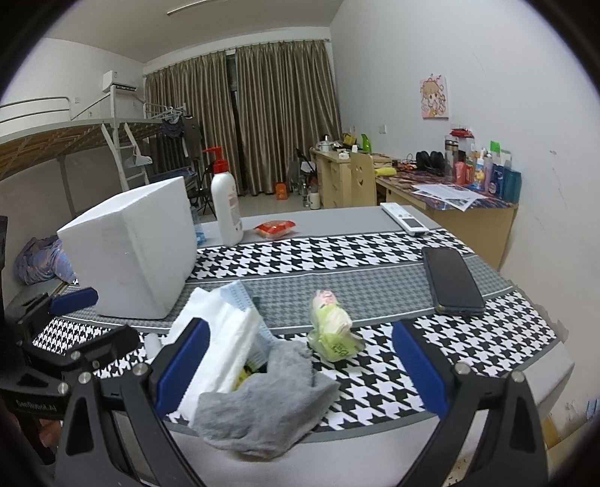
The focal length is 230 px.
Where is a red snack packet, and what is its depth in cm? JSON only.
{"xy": [275, 228], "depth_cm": 45.1}
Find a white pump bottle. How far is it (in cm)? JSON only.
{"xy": [224, 202], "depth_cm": 40.7}
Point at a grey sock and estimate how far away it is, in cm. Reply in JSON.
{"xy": [262, 408], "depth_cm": 13.5}
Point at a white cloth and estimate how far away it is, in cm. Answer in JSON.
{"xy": [221, 344], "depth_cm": 18.1}
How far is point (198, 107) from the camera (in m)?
2.987
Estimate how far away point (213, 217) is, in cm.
299.0
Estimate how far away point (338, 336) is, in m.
0.179
